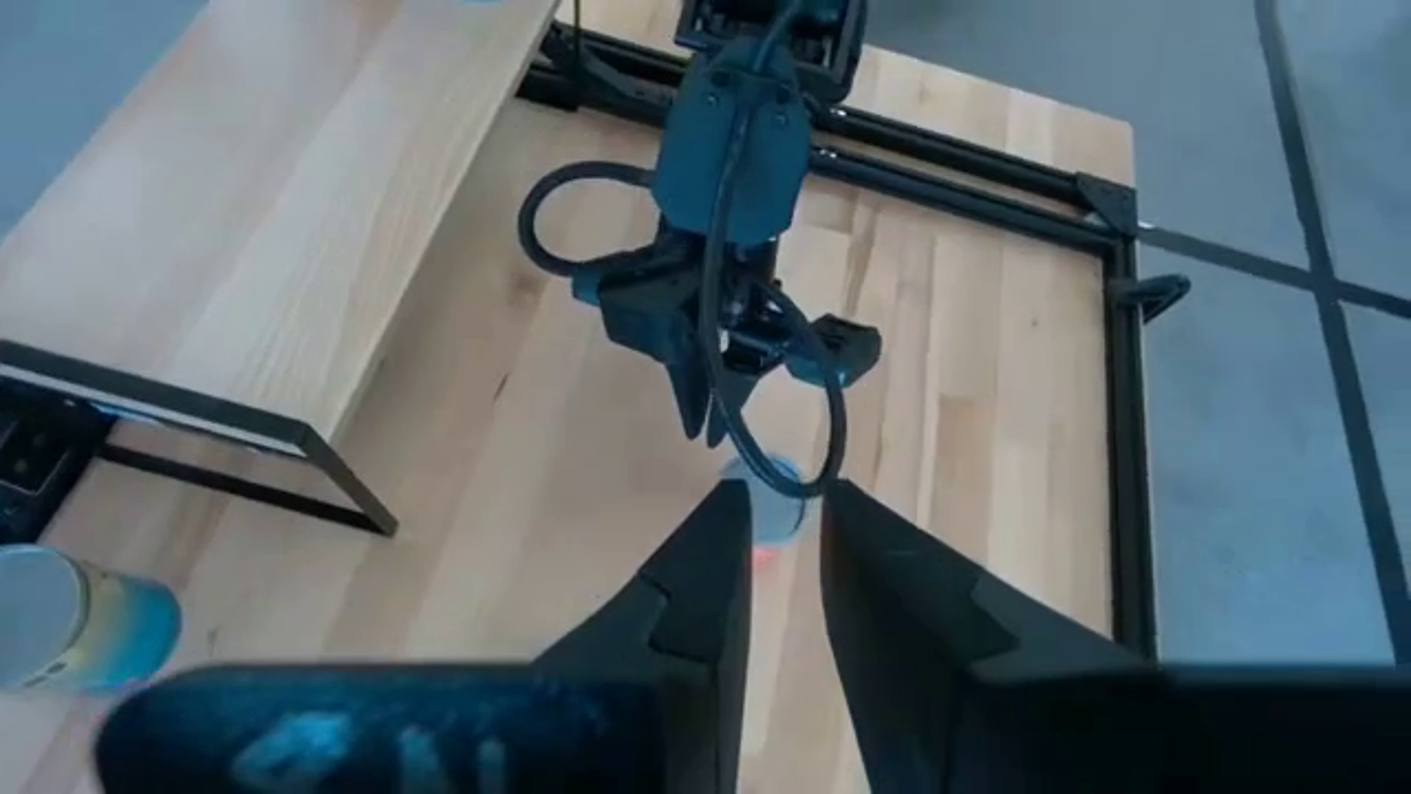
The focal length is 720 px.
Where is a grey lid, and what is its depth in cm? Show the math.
Pixel: (40, 587)
Opposite edges: (41, 548), (41, 669)
Apparent span = 669 - 548 = 121 px
True span ≈ 5.8 cm
Depth = focal length * true span / apparent span = 720 * 5.8 / 121 = 34.5 cm
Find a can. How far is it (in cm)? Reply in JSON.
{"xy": [91, 618], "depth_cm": 35.6}
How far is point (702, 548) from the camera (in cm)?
7.9
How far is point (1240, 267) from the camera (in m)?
1.898
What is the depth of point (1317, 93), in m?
2.274
